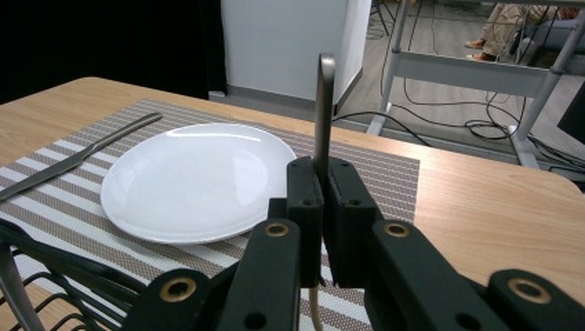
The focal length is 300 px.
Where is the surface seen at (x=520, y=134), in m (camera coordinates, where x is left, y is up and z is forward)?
(-1.226, 0.164, 1.594)

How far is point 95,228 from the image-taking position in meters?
0.28

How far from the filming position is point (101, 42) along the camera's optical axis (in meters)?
1.07

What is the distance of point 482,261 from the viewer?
255 millimetres

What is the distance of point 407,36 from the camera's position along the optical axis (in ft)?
10.61

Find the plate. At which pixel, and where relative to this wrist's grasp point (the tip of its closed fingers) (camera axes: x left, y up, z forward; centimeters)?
(196, 177), offset (11.5, -0.7, 22.2)

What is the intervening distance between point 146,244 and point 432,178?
30.7 cm

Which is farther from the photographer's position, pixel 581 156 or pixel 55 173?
pixel 581 156

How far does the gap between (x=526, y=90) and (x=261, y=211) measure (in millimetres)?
1749

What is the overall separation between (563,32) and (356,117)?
6.429 feet

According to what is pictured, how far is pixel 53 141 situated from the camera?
15.54 inches

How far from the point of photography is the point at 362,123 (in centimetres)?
175.7

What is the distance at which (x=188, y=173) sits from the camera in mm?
340

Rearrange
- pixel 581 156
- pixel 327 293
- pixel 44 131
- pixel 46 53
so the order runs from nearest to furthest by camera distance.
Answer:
pixel 327 293, pixel 44 131, pixel 46 53, pixel 581 156

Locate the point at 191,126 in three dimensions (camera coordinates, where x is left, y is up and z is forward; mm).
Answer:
(134, 52, 398)

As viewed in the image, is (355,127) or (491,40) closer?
(355,127)

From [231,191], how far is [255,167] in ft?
0.15

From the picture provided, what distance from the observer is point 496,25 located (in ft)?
9.14
